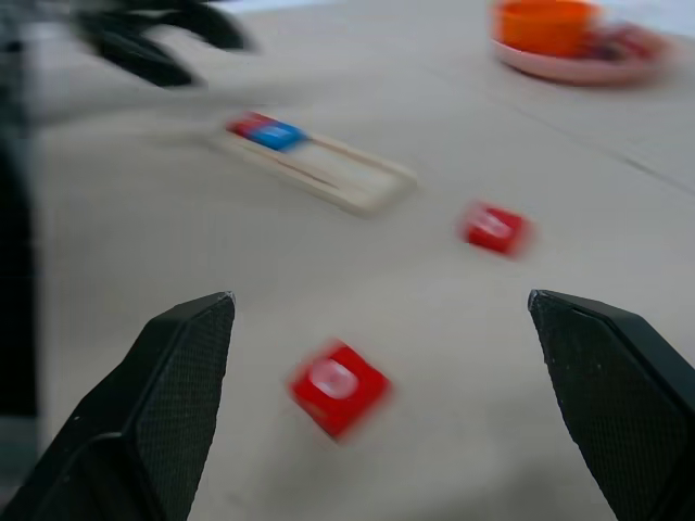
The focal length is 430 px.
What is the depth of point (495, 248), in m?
0.229
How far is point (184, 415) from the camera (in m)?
0.071
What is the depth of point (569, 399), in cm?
8.5
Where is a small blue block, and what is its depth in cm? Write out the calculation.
Pixel: (278, 136)
Edges: (258, 129), (299, 143)
Apparent size = √((299 − 258)² + (143 − 129)²) = 43 px
True size ≈ 3.5 cm
Distance = focal length × true size ÷ apparent size = 430 × 3.5 ÷ 43 = 35.0 cm
